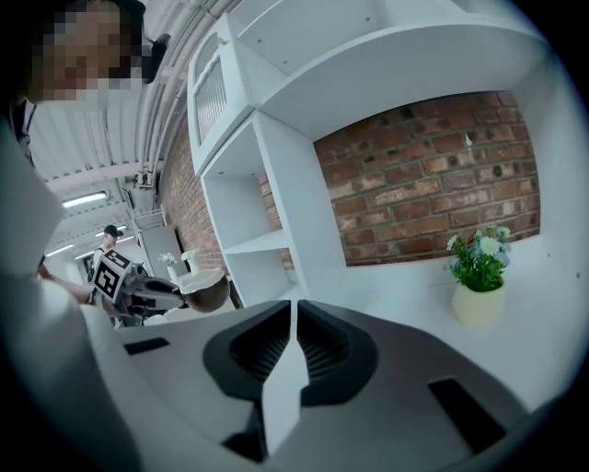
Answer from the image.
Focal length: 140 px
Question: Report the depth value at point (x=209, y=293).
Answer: 0.219 metres.

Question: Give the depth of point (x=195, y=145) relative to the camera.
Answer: 0.334 metres.

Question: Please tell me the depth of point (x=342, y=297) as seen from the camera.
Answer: 0.372 metres.

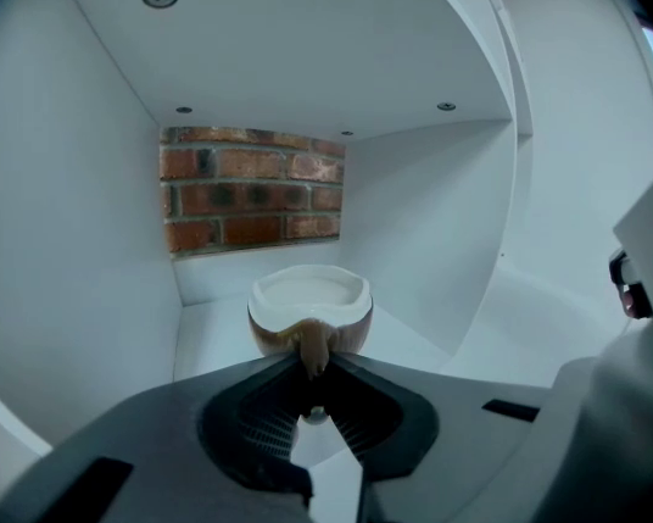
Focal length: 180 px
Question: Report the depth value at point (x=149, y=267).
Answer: 0.114 metres.

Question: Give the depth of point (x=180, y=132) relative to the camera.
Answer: 0.201 metres.

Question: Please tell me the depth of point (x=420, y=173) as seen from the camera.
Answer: 0.179 metres.

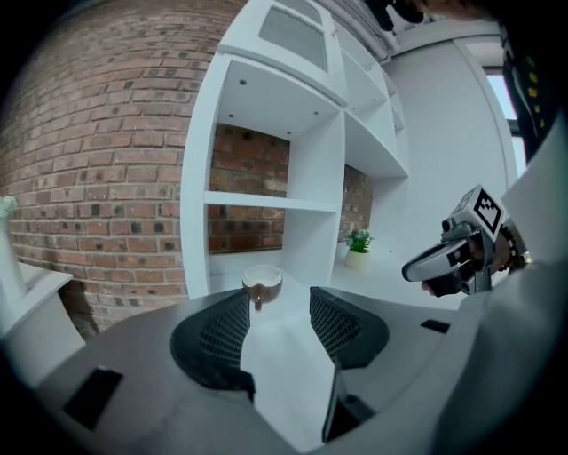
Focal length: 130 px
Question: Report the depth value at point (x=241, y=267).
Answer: 0.439 metres.

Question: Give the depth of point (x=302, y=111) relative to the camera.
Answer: 0.274 metres.

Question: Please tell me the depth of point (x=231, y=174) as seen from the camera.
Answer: 0.454 metres.

